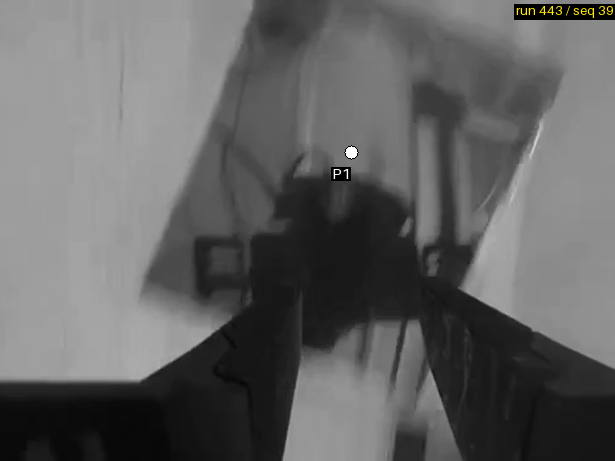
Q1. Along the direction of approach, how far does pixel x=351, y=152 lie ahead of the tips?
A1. The gripper's remaining advance to be level with pixel x=351, y=152 is 7.2 cm.

